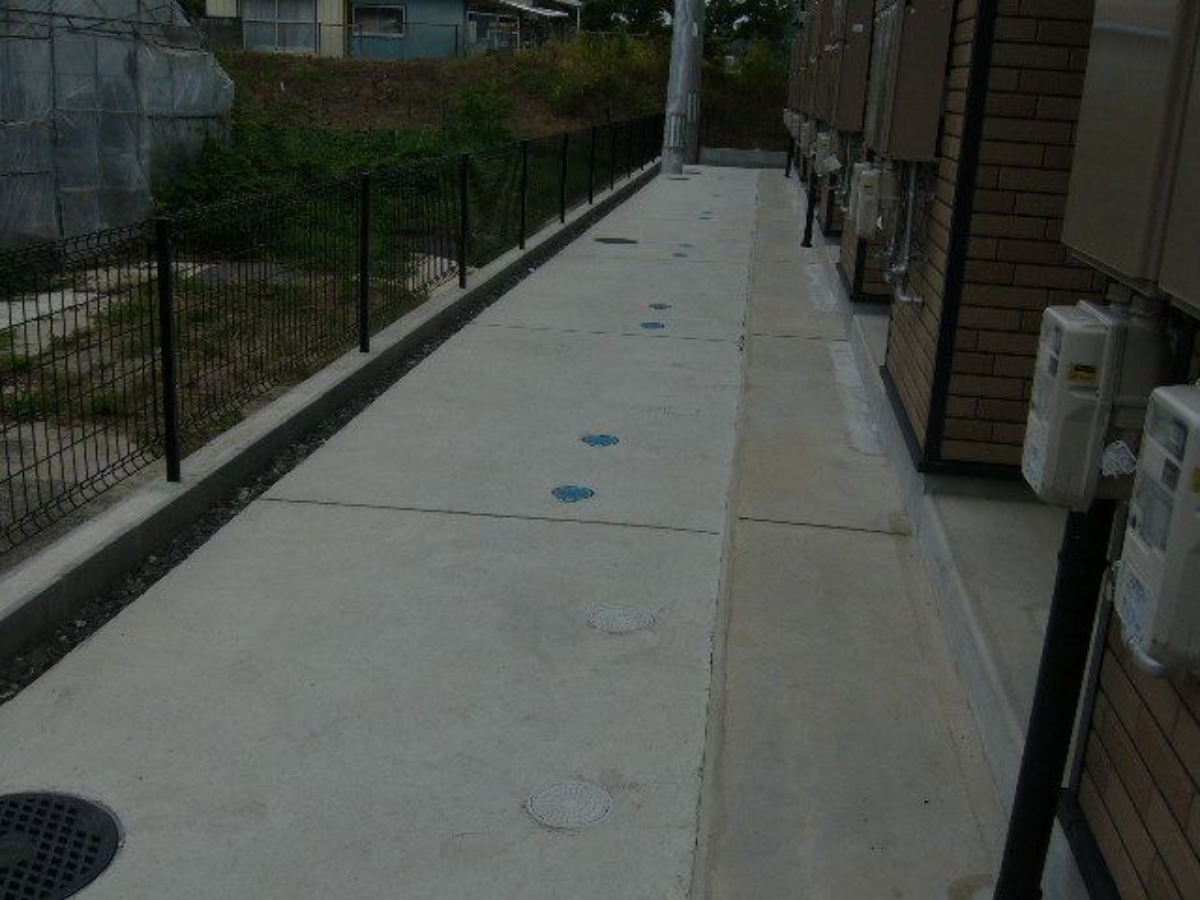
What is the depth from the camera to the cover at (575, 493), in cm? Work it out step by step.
Opposite edges: (551, 493), (595, 493)
True size across the line of sight: about 16.2 cm
Size in pixels = 595 - 551 = 44 px
Focal length: about 1210 px
Depth = focal length * true size / size in pixels = 1210 * 16.2 / 44 = 445.5 cm
